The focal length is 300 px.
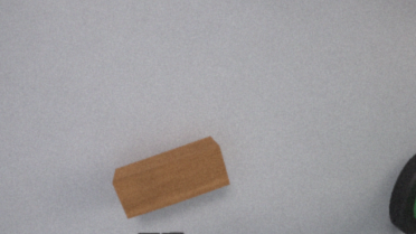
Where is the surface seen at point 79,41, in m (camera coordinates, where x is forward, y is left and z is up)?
(0.173, 0.080, 0.050)

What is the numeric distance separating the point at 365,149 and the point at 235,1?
0.16 meters

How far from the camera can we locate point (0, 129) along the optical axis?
0.17 m

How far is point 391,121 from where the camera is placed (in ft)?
0.78

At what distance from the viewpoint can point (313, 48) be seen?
0.686 feet

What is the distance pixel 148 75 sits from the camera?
187 millimetres

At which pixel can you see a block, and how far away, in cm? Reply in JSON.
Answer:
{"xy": [170, 177], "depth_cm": 17.6}

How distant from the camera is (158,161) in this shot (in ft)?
0.60

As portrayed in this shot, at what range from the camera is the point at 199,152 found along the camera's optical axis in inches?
7.00

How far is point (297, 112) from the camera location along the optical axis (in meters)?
0.21

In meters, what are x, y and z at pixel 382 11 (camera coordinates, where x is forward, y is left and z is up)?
(0.219, -0.154, 0.092)

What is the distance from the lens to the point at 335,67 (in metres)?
0.22
